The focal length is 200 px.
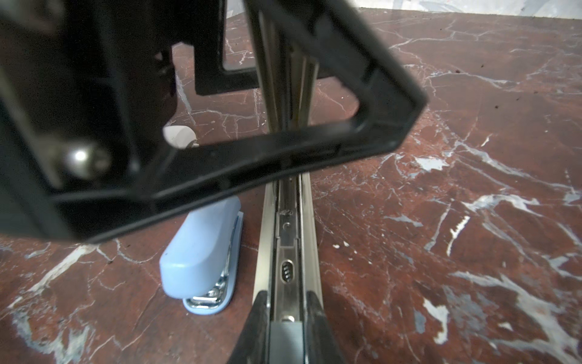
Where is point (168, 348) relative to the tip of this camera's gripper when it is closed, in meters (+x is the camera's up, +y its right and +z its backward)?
(-0.027, -0.056, -0.009)

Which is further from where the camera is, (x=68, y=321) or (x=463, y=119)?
(x=463, y=119)

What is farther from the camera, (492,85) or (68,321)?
(492,85)

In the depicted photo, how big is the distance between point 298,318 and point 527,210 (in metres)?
0.156

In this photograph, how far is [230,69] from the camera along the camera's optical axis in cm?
10.9

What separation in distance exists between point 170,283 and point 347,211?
108 mm

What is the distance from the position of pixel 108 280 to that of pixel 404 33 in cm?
45.2

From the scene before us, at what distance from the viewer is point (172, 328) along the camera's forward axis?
0.108 metres

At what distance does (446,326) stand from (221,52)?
16.4 centimetres

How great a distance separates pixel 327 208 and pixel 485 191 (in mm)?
106

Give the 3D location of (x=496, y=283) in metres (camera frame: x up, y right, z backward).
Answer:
(-0.048, 0.108, -0.104)

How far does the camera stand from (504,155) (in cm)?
15.3

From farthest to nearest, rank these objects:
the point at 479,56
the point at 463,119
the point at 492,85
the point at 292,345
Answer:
1. the point at 479,56
2. the point at 492,85
3. the point at 463,119
4. the point at 292,345

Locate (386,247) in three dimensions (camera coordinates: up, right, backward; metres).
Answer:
(-0.036, 0.061, -0.121)

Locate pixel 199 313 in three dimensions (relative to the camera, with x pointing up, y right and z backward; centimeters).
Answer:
(-6.4, -4.4, -10.7)

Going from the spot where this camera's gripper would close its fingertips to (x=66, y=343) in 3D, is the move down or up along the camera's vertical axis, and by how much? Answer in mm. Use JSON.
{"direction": "down", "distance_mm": 30}

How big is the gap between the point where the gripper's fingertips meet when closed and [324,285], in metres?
0.030

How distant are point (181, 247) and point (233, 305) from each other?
4.4cm

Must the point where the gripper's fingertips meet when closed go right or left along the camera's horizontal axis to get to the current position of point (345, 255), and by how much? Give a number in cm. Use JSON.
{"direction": "right", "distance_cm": 3.7}

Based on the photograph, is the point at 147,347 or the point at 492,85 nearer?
the point at 147,347

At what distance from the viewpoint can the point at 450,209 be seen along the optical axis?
0.431 ft

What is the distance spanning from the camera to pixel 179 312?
11.3 cm

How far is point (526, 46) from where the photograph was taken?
25.1 centimetres

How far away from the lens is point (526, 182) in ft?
0.451

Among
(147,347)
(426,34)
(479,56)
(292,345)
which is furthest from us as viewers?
(426,34)

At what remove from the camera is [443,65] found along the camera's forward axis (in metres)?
0.245

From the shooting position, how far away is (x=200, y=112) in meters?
0.245
